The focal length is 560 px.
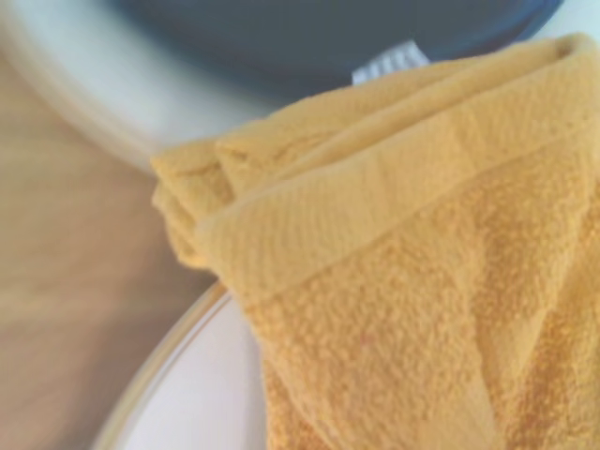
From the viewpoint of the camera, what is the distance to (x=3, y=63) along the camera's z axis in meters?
0.192

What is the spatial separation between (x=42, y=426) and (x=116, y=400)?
0.022 metres

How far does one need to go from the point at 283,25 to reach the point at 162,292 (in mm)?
105

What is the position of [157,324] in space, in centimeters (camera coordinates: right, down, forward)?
(-4.7, 3.0, 17.7)

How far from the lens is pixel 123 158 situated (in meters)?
0.190

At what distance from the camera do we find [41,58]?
194mm

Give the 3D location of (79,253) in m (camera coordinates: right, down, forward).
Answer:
(-0.073, 0.008, 0.180)

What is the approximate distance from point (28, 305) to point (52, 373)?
23 millimetres

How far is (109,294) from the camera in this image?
0.178 m

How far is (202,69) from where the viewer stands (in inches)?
7.83

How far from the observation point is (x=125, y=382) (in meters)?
0.171

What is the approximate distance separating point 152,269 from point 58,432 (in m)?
0.054

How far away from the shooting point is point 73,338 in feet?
0.570

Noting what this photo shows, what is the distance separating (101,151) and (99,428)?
8.8 centimetres

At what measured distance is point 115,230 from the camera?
184 mm

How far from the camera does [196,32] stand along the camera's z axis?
201 mm

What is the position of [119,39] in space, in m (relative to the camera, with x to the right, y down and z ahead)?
(-0.065, -0.066, 0.197)

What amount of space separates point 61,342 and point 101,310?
15mm
